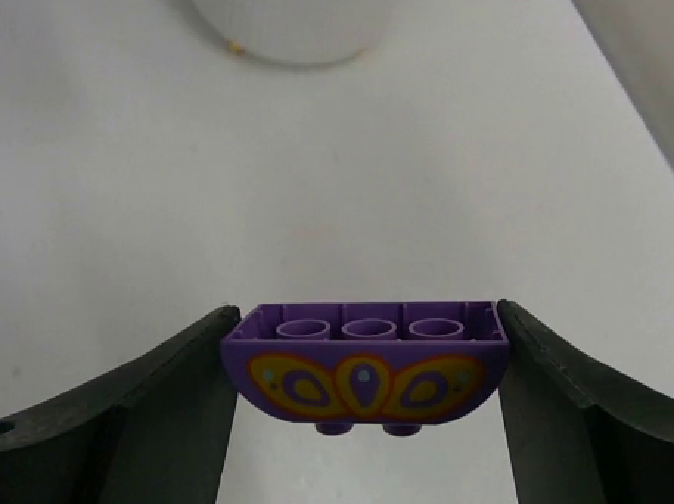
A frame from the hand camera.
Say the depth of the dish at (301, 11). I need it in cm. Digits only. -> 33
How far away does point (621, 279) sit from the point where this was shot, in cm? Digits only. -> 41
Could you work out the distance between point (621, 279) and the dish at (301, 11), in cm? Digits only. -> 29
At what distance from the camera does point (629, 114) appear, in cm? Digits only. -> 47
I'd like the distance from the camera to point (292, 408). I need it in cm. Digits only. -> 13
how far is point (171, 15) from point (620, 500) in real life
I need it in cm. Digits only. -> 40
